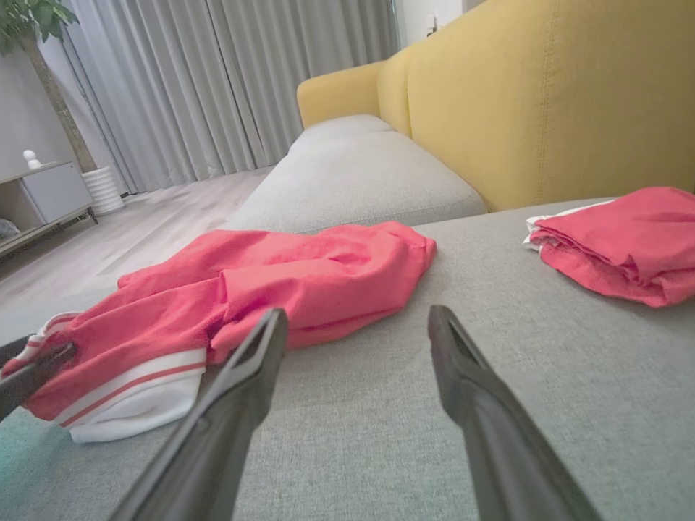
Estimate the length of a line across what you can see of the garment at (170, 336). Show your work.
Real size ~ 33.0 cm
Edge pixels: (26, 407), (400, 224)
Size in pixels = sqrt((400 - 26)**2 + (407 - 224)**2) = 416 px
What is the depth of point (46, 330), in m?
0.247
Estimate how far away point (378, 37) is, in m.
3.214
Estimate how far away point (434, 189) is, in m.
0.711
